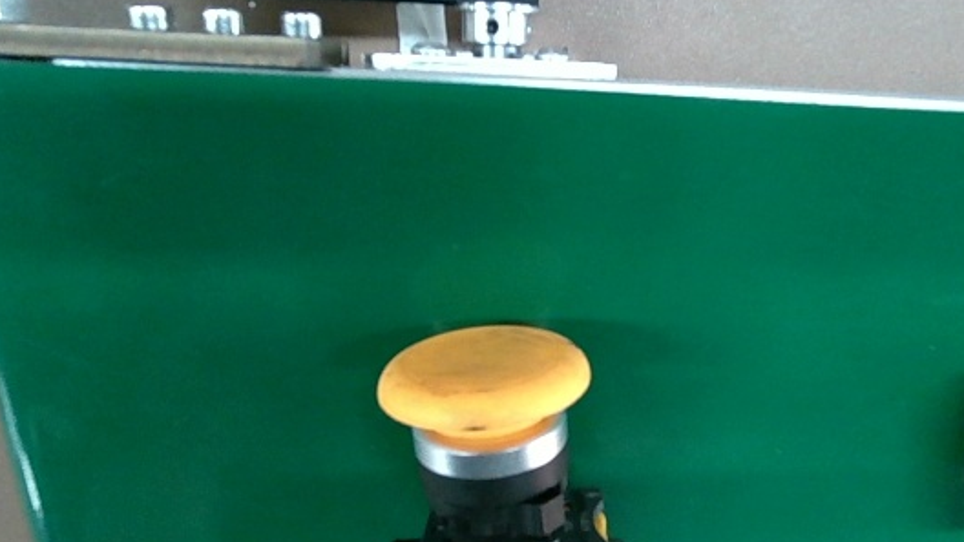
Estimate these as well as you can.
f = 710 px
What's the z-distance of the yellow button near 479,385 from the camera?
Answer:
about 5.0 in
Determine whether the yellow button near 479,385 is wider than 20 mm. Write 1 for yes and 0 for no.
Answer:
1
